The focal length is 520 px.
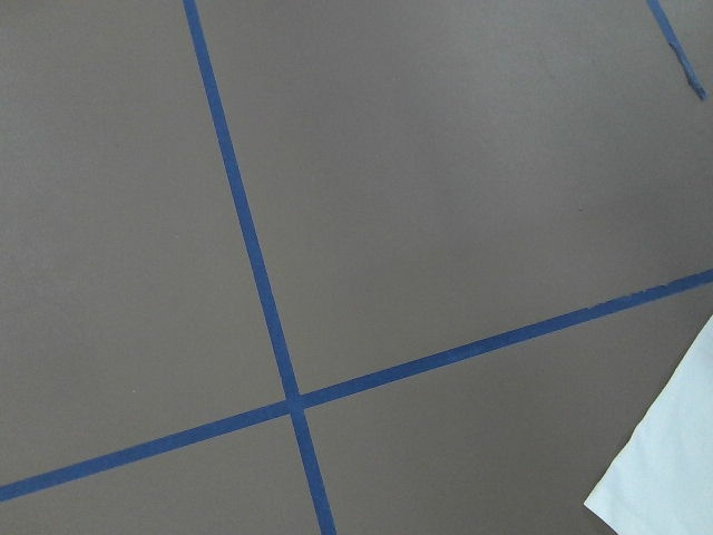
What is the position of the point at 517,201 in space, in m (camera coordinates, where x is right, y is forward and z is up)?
(0.128, 0.414, 0.055)

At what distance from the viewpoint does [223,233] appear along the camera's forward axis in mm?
396

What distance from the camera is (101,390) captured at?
0.36m

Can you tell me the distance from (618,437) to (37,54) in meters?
0.55

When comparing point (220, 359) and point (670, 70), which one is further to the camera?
point (670, 70)

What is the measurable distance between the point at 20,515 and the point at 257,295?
21.4 centimetres

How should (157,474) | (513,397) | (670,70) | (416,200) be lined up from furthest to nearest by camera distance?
(670,70) > (416,200) > (513,397) > (157,474)

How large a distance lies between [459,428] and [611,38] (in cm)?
36.1

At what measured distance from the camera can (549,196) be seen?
416 mm

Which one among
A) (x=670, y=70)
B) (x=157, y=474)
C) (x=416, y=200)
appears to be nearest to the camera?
(x=157, y=474)

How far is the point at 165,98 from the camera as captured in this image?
420 mm

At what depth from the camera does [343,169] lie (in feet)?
1.36

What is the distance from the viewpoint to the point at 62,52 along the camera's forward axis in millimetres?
426

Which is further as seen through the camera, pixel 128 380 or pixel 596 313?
pixel 596 313

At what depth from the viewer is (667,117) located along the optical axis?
43.9 cm

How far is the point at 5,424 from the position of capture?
0.36 metres

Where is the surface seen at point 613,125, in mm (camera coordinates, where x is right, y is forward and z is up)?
(215, 434, 122)

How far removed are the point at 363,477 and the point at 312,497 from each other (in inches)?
1.48

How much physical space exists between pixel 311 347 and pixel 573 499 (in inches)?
8.40

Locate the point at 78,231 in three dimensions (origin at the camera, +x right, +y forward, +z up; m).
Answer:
(-0.210, 0.391, 0.030)

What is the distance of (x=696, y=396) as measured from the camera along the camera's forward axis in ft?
1.26

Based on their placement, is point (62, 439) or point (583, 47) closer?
point (62, 439)

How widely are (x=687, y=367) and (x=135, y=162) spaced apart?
452 millimetres
